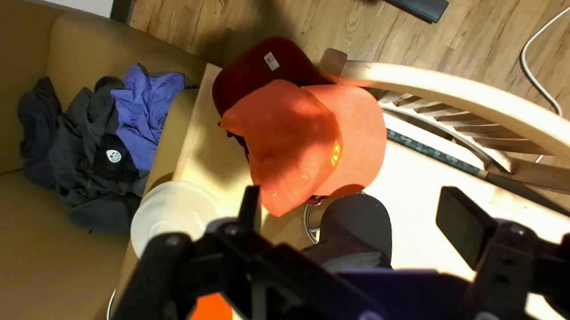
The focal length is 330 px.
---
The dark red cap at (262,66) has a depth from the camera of 52.9 centimeters.
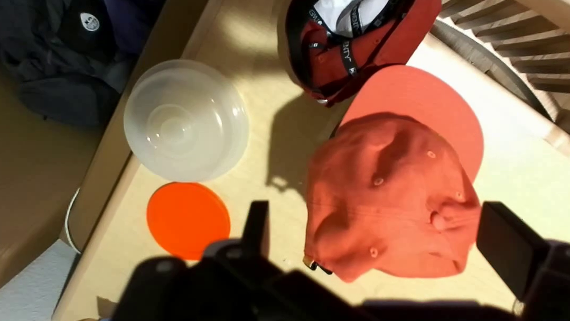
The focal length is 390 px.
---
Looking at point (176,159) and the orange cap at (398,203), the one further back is point (176,159).
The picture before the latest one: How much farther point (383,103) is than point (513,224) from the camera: 60.3 centimeters.
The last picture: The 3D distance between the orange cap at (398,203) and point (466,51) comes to 56.9 centimeters.
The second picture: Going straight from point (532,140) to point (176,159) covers 53.7 centimeters.
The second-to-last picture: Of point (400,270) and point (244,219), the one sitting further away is point (244,219).
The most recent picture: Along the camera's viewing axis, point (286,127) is 62.1 centimeters out.
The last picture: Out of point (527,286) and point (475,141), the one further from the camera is point (475,141).
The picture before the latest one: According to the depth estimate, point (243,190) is 60.7 centimeters from the camera.
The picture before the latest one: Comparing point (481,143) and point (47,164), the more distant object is point (47,164).
